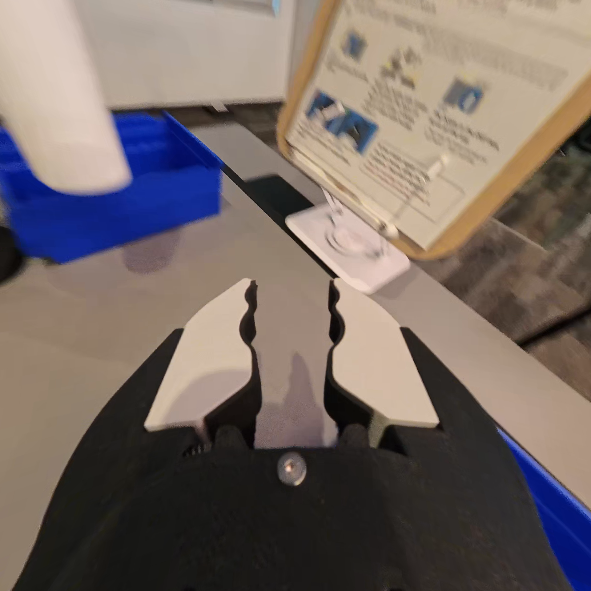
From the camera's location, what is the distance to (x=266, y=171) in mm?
622

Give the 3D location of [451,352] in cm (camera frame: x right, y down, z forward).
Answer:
(24.4, 8.9, 38.9)

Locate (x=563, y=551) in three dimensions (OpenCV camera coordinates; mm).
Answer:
(231, 221, 214)

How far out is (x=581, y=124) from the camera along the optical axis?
160.94 inches

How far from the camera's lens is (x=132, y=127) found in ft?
1.531

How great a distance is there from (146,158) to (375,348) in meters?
0.618

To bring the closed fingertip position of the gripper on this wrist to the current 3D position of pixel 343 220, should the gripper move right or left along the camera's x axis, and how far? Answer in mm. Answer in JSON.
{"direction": "right", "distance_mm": 105}

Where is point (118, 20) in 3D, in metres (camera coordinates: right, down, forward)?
(-1.350, -2.101, 1.896)

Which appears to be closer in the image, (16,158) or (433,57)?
(433,57)

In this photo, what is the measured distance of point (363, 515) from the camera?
0.044 m

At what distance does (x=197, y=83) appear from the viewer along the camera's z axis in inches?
96.98

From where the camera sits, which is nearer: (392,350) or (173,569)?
(173,569)

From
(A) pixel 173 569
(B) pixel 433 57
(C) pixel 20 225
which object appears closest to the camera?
(A) pixel 173 569

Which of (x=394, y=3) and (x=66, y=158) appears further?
(x=394, y=3)

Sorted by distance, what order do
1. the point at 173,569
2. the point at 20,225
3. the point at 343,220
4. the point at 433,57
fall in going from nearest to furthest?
the point at 173,569 → the point at 433,57 → the point at 20,225 → the point at 343,220

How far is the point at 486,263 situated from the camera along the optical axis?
1.787 metres

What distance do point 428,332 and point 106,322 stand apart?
0.472 metres

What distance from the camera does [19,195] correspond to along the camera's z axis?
0.417m

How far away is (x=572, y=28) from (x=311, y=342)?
0.382 metres

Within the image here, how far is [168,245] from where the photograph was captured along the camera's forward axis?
1.388 ft

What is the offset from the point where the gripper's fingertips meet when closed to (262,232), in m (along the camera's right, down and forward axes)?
(-0.063, -0.116, 0.337)

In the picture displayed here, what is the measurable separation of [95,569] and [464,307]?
1.753 feet

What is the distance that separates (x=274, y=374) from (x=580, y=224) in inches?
145.26

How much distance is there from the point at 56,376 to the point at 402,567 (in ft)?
1.237

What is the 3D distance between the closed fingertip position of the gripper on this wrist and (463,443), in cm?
10.5

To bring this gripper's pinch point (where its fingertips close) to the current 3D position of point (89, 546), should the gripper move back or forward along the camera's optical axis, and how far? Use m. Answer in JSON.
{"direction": "back", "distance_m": 0.105}

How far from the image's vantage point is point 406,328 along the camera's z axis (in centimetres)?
9.4
